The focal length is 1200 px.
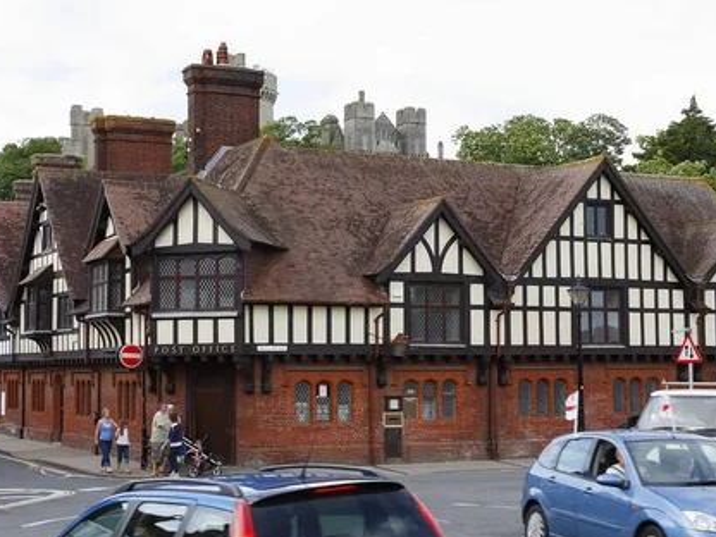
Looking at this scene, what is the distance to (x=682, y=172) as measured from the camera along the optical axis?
182 ft

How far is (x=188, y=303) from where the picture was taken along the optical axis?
3097 centimetres

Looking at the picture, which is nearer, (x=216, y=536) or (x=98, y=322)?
(x=216, y=536)

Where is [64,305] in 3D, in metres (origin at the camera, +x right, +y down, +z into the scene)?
(-9.76, 1.23, 39.67)

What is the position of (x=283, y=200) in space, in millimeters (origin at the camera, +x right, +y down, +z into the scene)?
(-2138, -1941, 34243)

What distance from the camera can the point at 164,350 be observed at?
101 feet

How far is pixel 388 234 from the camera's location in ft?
112

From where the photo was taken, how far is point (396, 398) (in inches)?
1301

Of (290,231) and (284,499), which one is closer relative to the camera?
(284,499)

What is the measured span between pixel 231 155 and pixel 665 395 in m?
20.3

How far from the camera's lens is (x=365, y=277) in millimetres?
32734

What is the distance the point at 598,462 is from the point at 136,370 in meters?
23.1

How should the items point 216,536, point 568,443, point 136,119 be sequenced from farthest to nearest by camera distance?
point 136,119 > point 568,443 > point 216,536

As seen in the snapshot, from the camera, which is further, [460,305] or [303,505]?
[460,305]

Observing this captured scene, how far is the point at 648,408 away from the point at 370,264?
13.8 metres

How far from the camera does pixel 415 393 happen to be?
110 ft

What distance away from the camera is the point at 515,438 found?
114 feet

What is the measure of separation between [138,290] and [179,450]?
657 cm

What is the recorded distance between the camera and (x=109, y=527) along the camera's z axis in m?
7.47

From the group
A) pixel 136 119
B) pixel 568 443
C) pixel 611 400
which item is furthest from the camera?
pixel 136 119

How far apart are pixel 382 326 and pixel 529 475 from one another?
58.6ft

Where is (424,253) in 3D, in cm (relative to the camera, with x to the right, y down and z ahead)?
(182, -40, 3300)

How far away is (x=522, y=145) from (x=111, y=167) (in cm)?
2717
